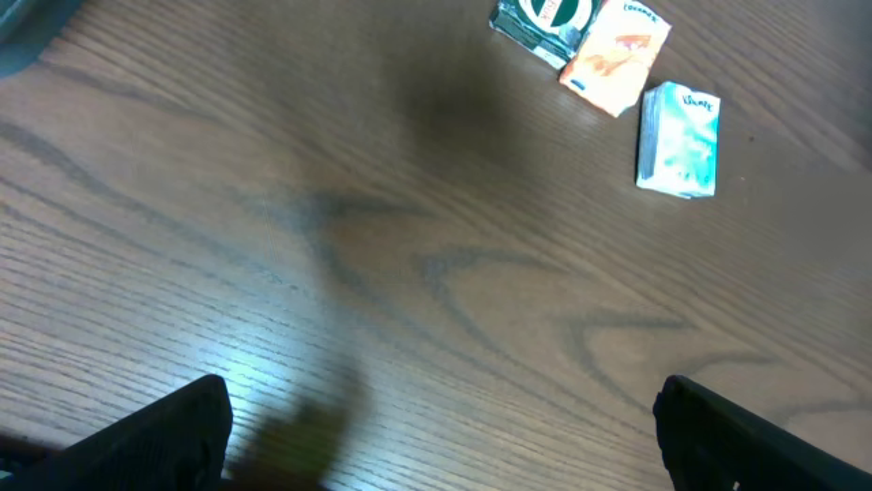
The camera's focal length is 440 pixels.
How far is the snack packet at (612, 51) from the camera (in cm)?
31.6
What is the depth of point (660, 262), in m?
0.331
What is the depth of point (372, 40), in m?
0.285
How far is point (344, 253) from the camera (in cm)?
27.2
